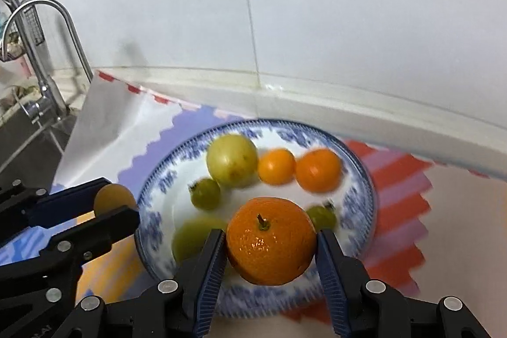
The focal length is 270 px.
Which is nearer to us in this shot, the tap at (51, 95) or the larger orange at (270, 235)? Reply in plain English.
The larger orange is in front.
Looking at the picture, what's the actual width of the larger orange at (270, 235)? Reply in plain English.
I'd say 3.8 cm.
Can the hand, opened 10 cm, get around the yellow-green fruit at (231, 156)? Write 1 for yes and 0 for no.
1
